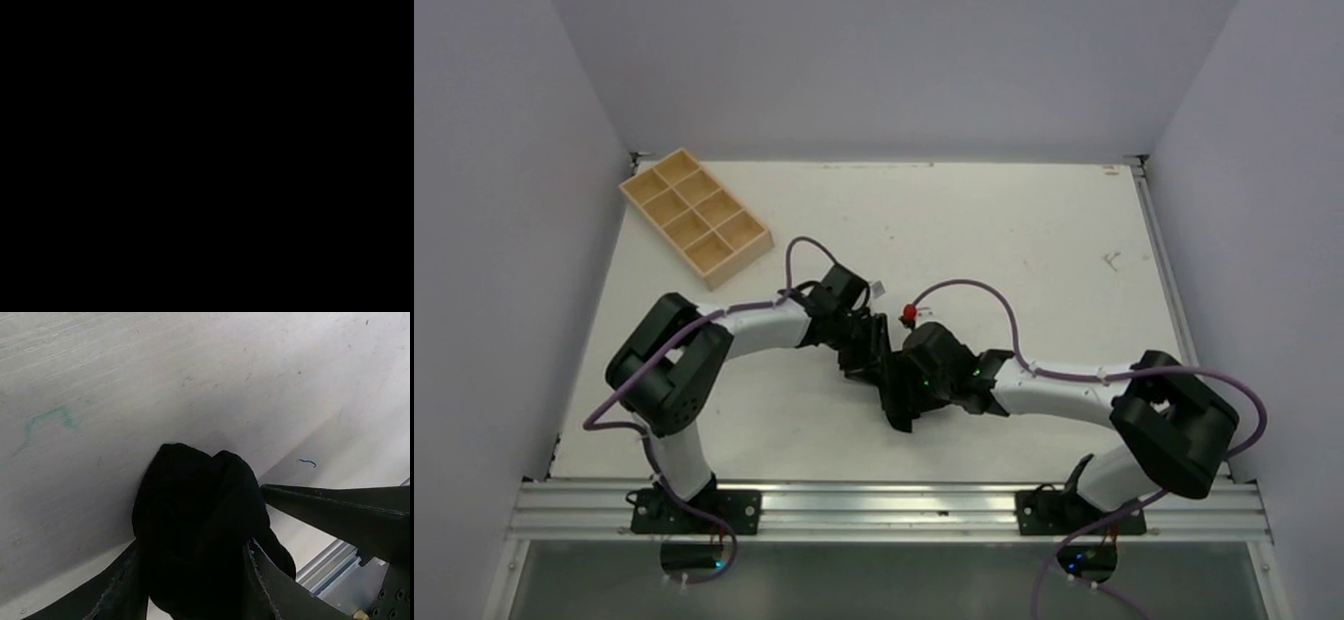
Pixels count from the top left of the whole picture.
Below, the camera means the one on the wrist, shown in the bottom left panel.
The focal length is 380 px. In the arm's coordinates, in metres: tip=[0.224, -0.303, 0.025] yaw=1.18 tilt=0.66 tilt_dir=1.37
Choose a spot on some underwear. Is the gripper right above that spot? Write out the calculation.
Underwear: pixel (197, 522)
Spot straight below the gripper: (196, 539)
Error right in the picture ~ 0.000 m
Error up in the picture ~ 0.010 m
Picture right, in the arm's axes = (cos(yaw), sin(yaw)) = (cos(1.18), sin(1.18)) = (0.381, 0.925)
Picture up, in the arm's axes = (-sin(yaw), cos(yaw)) = (-0.925, 0.381)
Move = error right * picture right + error up * picture up = 0.000 * (0.381, 0.925) + 0.010 * (-0.925, 0.381) = (-0.009, 0.004) m
Target = tip + move = (0.224, -0.303) + (-0.009, 0.004) = (0.215, -0.299) m
Distance to move = sqrt((-0.009)**2 + 0.004**2) = 0.010 m
Lined up (within 0.02 m)? 0.010 < 0.02, so yes
